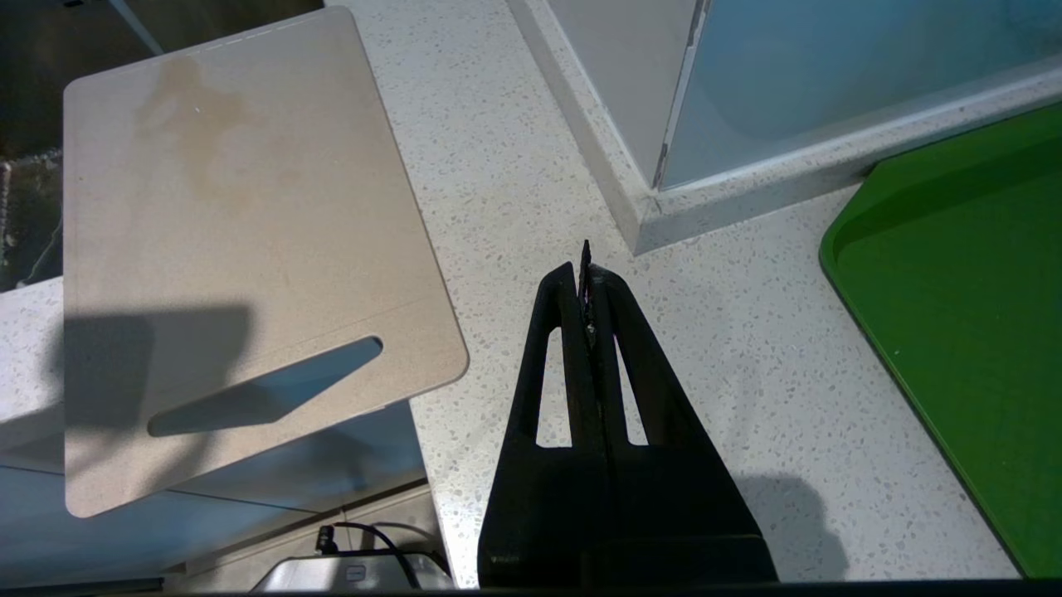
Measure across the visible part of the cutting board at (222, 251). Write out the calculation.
True size ≈ 24.7 cm
Edge pixels: (65, 304), (411, 189)
Size in pixels = √((411 − 65)² + (304 − 189)²) = 365 px
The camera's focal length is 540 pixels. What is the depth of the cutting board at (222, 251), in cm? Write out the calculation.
Depth = focal length × true size ÷ size in pixels = 540 × 24.7 ÷ 365 = 36.5 cm
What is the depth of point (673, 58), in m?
0.27
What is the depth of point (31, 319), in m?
0.35
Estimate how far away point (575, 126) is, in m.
0.40
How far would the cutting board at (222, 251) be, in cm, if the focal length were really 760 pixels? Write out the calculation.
Depth = focal length × true size ÷ size in pixels = 760 × 24.7 ÷ 365 = 51.4 cm
